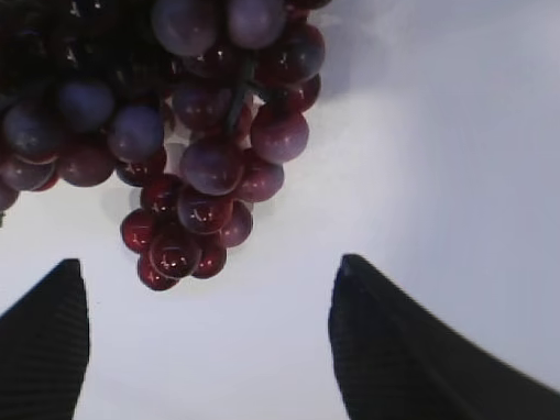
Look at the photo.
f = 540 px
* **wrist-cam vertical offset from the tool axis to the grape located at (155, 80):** up by 25 mm
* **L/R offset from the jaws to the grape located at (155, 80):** left by 14 mm
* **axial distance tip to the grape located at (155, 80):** 66 mm
